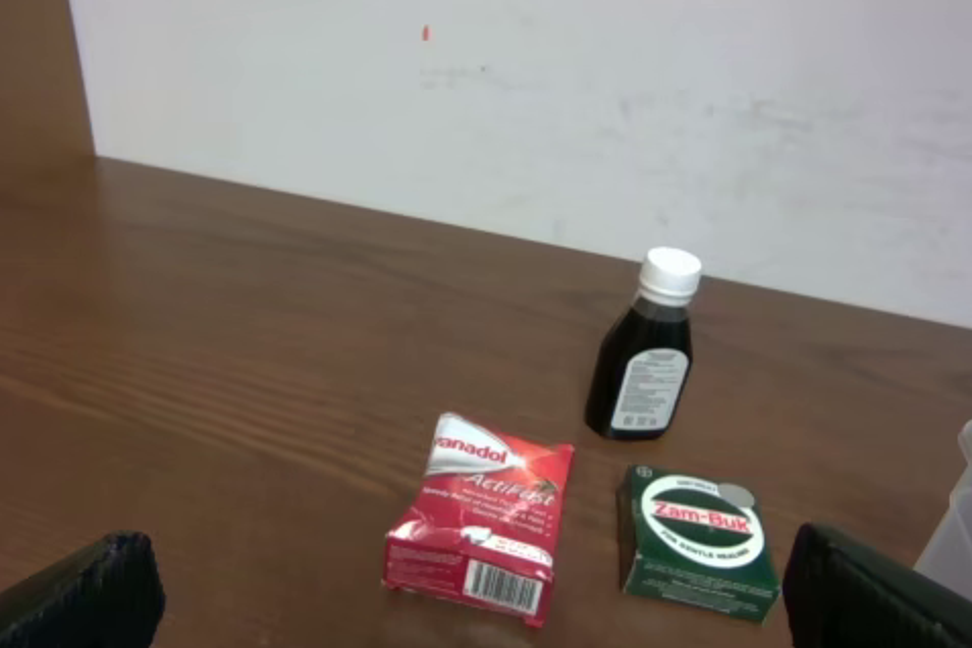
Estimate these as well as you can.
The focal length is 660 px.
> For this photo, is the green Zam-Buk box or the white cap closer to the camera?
The green Zam-Buk box, it seems.
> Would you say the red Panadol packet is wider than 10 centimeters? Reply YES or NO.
NO.
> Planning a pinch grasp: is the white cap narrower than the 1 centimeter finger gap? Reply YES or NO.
NO.
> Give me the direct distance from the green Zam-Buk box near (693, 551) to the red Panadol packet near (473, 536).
The distance is about 9.9 centimeters.
